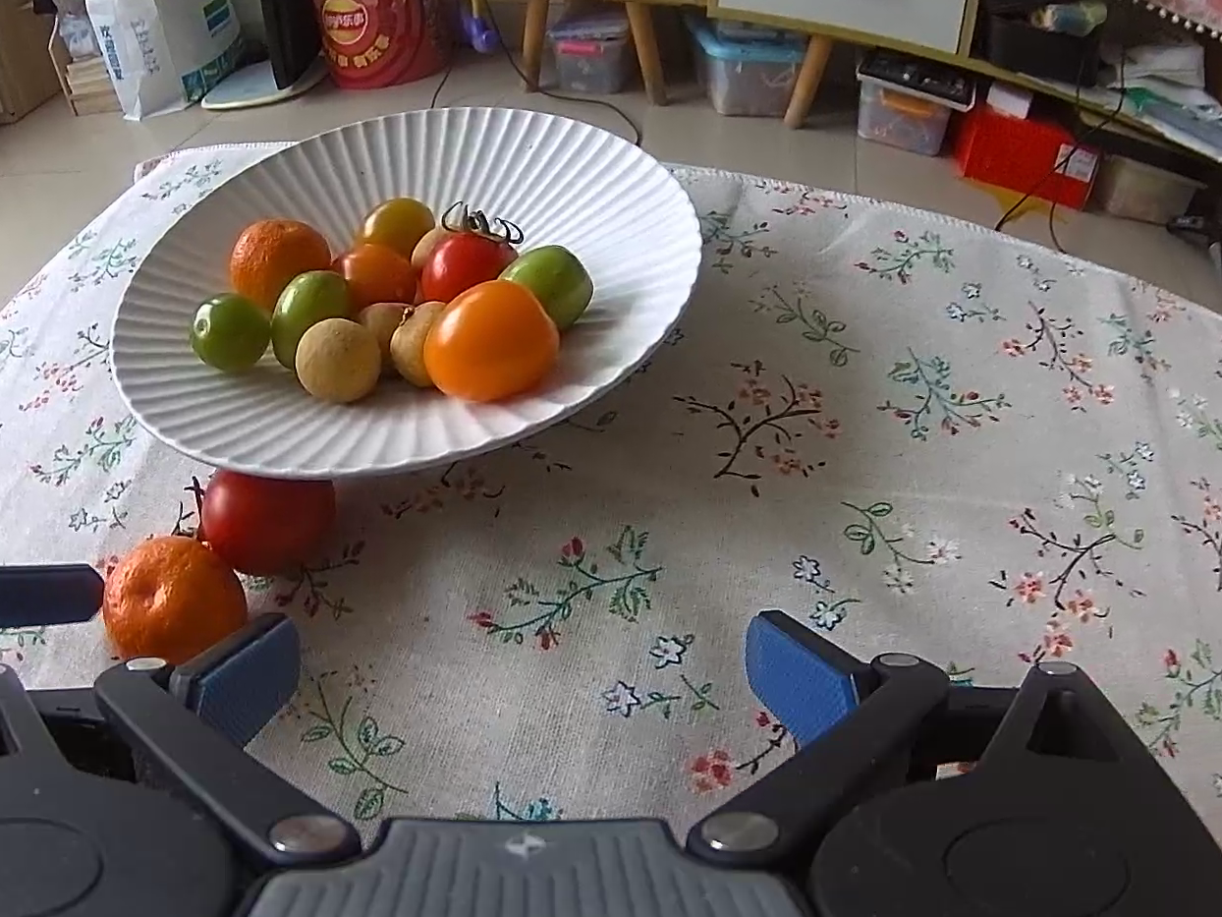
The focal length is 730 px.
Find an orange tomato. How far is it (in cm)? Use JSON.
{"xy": [378, 276], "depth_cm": 24.3}
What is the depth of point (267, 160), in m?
0.289
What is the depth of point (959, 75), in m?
0.820
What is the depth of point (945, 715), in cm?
7.5
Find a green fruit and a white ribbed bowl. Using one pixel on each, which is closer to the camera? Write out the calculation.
Green fruit: pixel (547, 271), depth ≈ 21.1 cm
White ribbed bowl: pixel (585, 192), depth ≈ 26.9 cm
Depths: 21.1 < 26.9
Answer: green fruit
